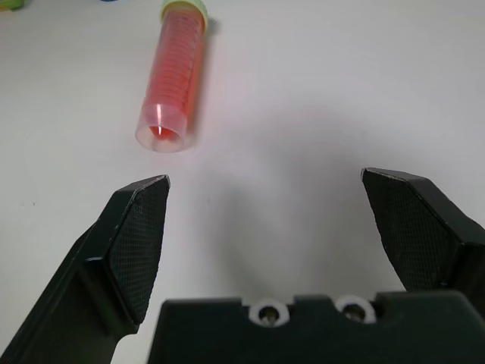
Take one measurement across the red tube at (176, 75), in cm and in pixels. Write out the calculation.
True size ≈ 3.1 cm
Opposite edges: (151, 72), (200, 79)
Size in the image = √((200 − 151)² + (79 − 72)²) = 49 px
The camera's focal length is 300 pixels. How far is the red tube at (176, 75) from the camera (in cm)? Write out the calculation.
Depth = focal length × true size / size in the image = 300 × 3.1 / 49 = 19.0 cm
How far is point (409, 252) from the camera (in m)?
0.08
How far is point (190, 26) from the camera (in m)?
0.20
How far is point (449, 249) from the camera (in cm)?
6.2
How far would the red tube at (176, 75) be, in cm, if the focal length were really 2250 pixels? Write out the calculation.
Depth = focal length × true size / size in the image = 2250 × 3.1 / 49 = 142.3 cm
